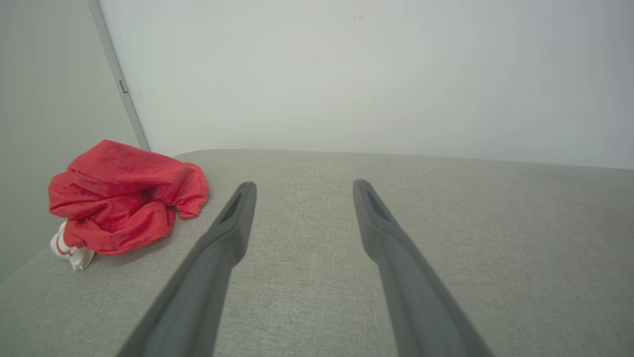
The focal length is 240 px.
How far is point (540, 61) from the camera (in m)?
0.53
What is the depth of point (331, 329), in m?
0.19
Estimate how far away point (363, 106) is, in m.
0.63
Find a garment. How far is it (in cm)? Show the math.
Pixel: (124, 198)
Edge pixels: (100, 141), (141, 247)
Apparent span = √((141 − 100)² + (247 − 141)²) = 114 px
Actual span ≈ 12.4 cm
Depth = focal length × actual span ÷ apparent span = 240 × 12.4 ÷ 114 = 26.1 cm
